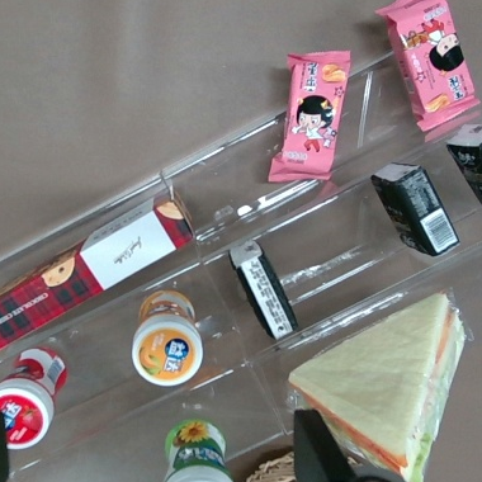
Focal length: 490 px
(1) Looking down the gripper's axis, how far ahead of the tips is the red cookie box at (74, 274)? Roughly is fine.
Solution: 0.27 meters
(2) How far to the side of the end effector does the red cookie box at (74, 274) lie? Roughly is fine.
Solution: Left by 0.09 meters
